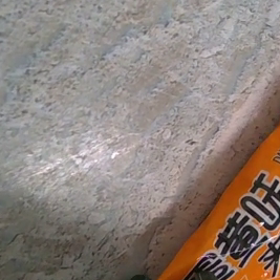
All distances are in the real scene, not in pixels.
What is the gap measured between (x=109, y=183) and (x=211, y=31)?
0.135 ft

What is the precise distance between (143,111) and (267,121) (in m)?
0.045

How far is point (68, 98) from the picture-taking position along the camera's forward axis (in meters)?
0.075

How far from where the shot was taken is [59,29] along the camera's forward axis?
7.1cm

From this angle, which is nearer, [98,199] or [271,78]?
[98,199]

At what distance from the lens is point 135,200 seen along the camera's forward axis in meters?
0.089

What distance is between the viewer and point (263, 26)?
104 millimetres

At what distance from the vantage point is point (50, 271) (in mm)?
80

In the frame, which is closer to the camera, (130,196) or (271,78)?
(130,196)

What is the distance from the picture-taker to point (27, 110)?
0.070 meters

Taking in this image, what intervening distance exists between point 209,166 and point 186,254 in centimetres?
2.2

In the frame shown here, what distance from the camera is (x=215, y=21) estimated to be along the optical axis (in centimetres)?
9.3

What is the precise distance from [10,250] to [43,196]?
1.1 cm

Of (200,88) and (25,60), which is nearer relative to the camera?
(25,60)

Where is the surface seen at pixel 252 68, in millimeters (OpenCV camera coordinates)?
(29, -18, 105)

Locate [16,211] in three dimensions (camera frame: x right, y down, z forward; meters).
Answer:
(-0.022, 0.012, 0.073)

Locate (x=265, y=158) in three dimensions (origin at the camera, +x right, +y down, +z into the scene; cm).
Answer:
(3.2, 0.5, 10.3)

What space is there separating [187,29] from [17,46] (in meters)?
0.037

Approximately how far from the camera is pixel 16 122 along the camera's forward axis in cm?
7.0

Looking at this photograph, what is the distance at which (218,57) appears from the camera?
0.315 ft
